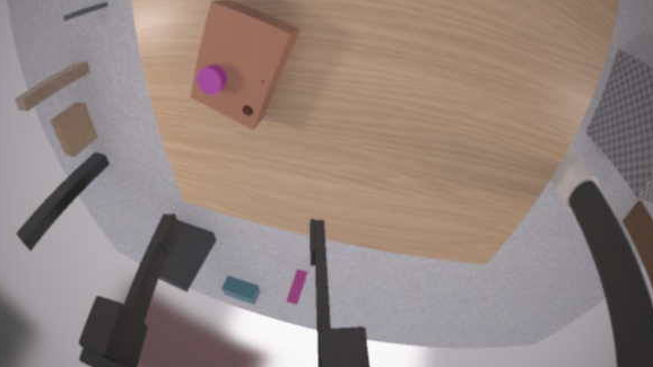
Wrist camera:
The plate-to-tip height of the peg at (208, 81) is 17 mm.
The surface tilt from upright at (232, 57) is 90°.
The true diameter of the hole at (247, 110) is 19 mm.
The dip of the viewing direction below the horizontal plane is 47°.
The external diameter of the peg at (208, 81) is 42 mm.
